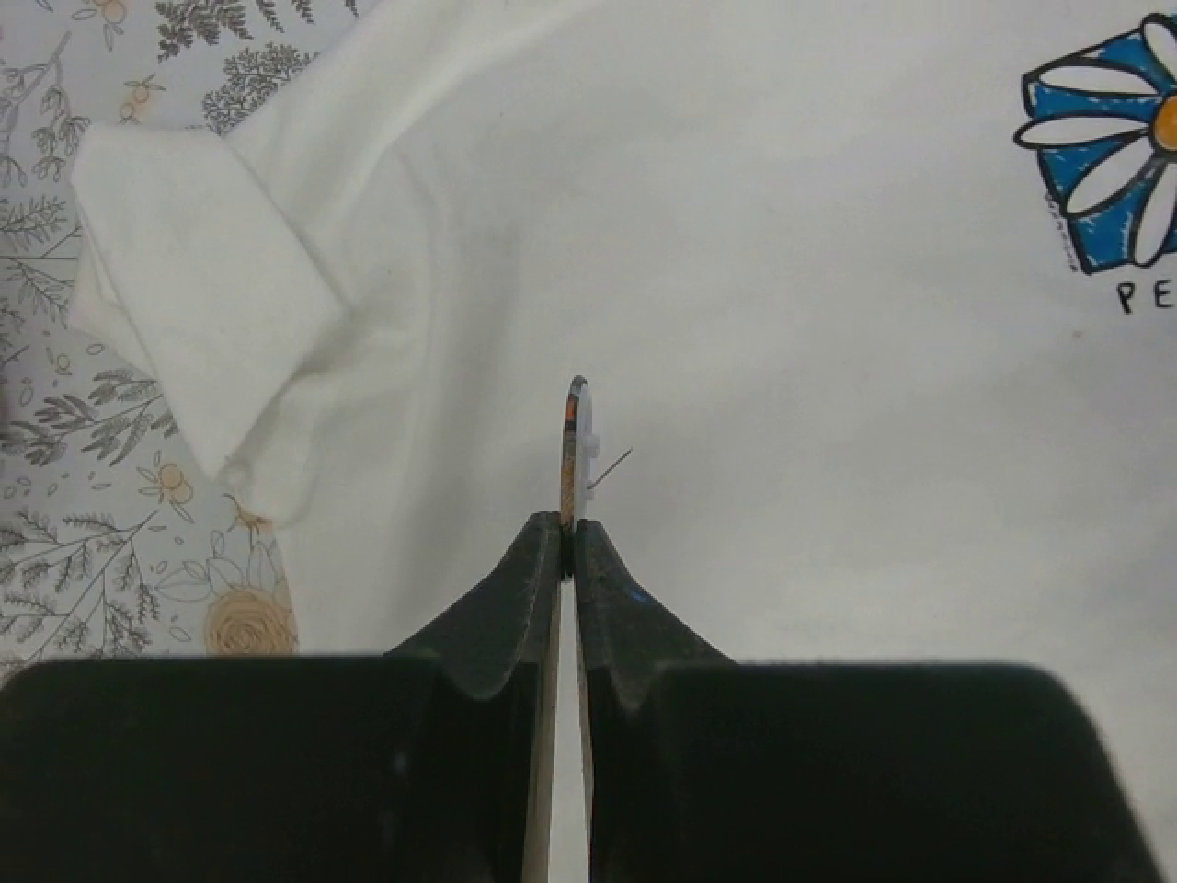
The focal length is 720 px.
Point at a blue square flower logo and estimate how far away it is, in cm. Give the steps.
Position in the image: (1100, 105)
Opposite edges: (1095, 46), (1095, 271)
Size in the image = 271 - 46 = 225 px
Actual size: about 6.9 cm
Depth = focal length * actual size / size in the image = 720 * 6.9 / 225 = 22.1 cm
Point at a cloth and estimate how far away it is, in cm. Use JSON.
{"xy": [859, 298], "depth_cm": 23.9}
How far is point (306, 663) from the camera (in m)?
0.034
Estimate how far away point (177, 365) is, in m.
0.247
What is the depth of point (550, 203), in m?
0.253
